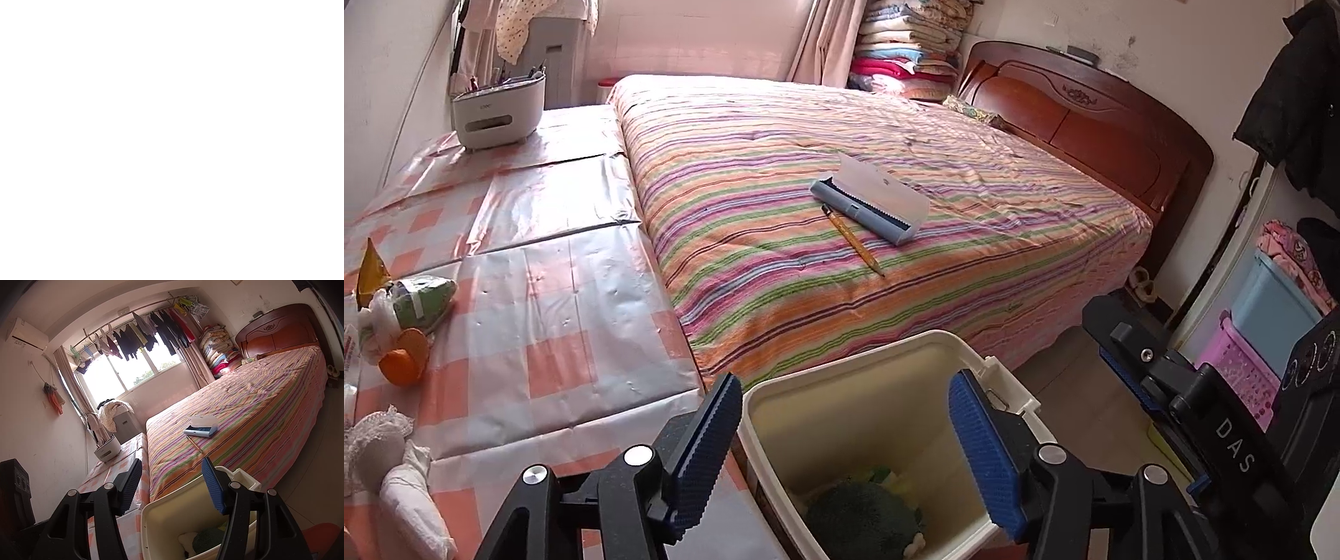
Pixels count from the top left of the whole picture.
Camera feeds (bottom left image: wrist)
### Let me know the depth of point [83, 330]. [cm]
Somewhere near 151.6 centimeters.

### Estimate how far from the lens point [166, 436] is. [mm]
686 millimeters from the camera.

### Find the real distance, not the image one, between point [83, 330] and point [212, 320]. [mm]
I'd say 2629 millimeters.

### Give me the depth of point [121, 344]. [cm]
Around 196.6 centimeters.

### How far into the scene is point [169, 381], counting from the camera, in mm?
Estimated at 2836 millimeters.

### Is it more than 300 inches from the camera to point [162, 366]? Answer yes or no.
No.

